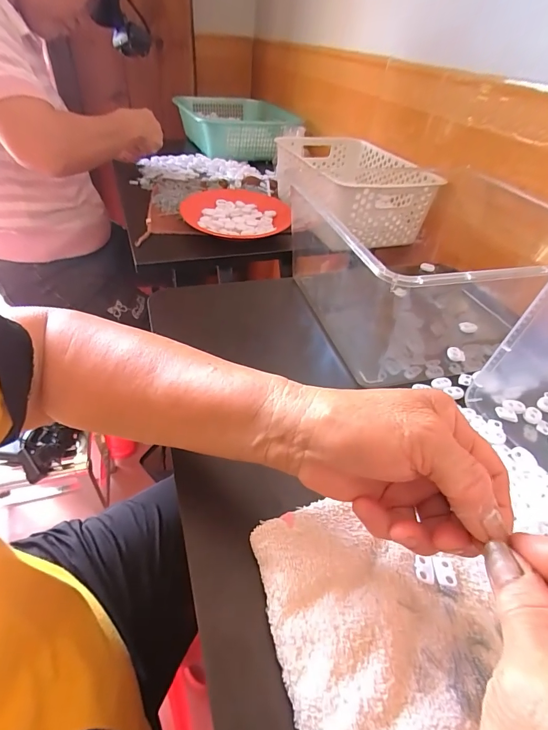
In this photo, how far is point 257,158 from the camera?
100.6cm

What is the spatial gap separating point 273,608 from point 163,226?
0.596 meters

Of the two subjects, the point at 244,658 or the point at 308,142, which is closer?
the point at 244,658

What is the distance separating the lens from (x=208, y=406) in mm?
231

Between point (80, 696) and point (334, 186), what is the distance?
612mm

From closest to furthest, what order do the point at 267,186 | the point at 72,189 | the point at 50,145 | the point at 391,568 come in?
the point at 391,568, the point at 50,145, the point at 72,189, the point at 267,186

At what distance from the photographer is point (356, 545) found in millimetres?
260

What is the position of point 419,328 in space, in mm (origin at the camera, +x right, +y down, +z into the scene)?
(194, -49, 501)

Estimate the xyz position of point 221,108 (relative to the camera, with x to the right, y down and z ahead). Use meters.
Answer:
(-0.158, -0.776, 1.140)

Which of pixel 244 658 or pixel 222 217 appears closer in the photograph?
pixel 244 658

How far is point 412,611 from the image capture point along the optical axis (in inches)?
9.14

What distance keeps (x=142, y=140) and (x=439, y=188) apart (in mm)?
548

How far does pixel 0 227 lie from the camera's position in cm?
69.6

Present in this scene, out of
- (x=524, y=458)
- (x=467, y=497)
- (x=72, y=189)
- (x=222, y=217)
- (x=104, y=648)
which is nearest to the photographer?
(x=467, y=497)

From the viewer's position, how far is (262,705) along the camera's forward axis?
208 millimetres

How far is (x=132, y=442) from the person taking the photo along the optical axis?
113.3 centimetres

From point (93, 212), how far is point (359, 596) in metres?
0.872

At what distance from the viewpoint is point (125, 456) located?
1129mm

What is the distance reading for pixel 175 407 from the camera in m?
0.241

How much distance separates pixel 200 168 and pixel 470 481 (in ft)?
3.023

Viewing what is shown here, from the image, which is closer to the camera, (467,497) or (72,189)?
(467,497)

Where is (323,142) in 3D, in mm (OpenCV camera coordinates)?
(104, -467, 792)

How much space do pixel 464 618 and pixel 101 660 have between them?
0.246m
